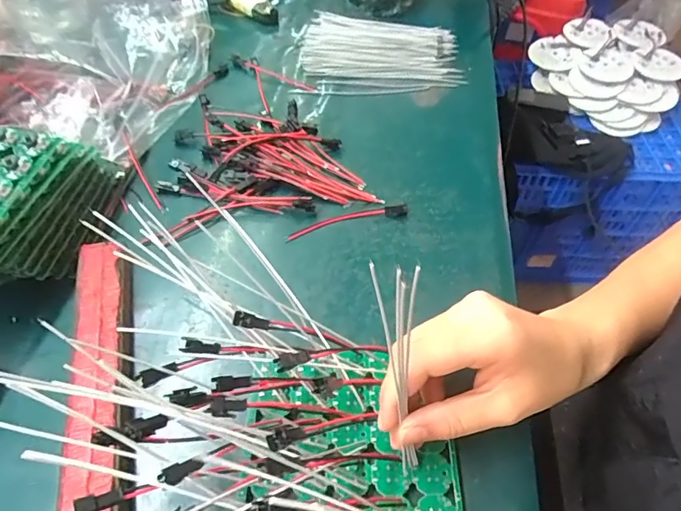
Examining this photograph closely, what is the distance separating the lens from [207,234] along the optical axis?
37.9 centimetres

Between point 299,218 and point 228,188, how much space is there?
6.4 centimetres

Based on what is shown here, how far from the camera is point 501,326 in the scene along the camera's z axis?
0.236m

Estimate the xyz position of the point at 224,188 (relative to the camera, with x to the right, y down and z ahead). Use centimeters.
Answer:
(-9.4, -5.5, 40.6)

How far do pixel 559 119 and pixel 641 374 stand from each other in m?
0.822

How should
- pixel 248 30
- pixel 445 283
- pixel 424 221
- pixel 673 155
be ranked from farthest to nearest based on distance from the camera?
1. pixel 673 155
2. pixel 248 30
3. pixel 424 221
4. pixel 445 283

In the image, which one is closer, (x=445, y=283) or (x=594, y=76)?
(x=445, y=283)

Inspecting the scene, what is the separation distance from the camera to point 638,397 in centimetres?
27.3

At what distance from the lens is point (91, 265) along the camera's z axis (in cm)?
34.1

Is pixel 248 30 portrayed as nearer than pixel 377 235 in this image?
No

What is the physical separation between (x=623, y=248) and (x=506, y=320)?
3.357ft

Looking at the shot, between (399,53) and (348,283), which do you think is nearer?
(348,283)

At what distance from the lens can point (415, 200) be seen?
1.338ft

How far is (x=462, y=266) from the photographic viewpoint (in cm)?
36.5

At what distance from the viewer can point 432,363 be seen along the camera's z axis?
9.22 inches

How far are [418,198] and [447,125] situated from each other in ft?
0.319

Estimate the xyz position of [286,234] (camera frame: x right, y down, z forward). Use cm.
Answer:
(-4.1, -1.6, 38.5)

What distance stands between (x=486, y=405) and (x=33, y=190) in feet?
1.005

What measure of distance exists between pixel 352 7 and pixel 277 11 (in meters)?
0.094

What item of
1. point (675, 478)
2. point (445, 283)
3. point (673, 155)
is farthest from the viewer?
point (673, 155)

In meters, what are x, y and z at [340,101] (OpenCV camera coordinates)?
(0.001, -0.154, 0.492)

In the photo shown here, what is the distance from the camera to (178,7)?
0.500 m

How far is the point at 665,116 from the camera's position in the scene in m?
1.023
